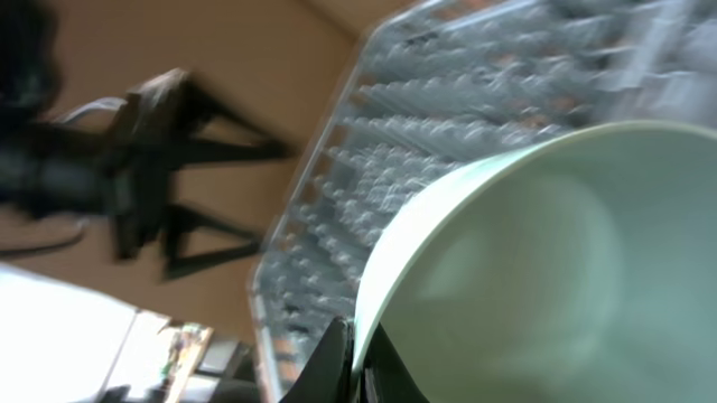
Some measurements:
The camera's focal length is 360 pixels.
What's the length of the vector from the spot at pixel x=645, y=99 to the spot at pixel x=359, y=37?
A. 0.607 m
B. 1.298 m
A
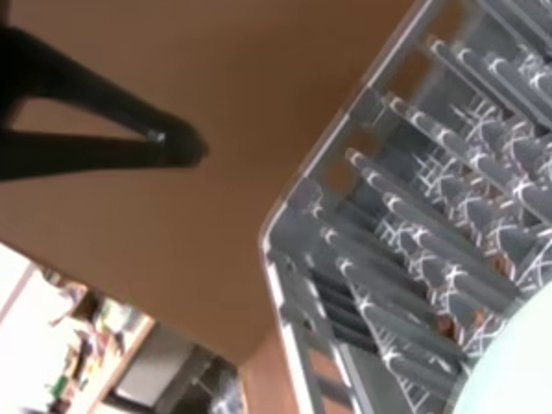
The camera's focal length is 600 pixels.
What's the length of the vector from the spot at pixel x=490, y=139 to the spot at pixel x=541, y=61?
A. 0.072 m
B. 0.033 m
A
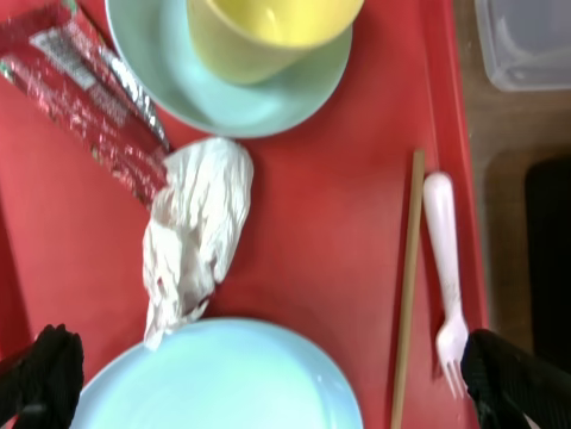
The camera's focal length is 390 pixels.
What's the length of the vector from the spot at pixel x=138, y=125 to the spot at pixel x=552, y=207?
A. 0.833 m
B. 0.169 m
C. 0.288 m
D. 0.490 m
C
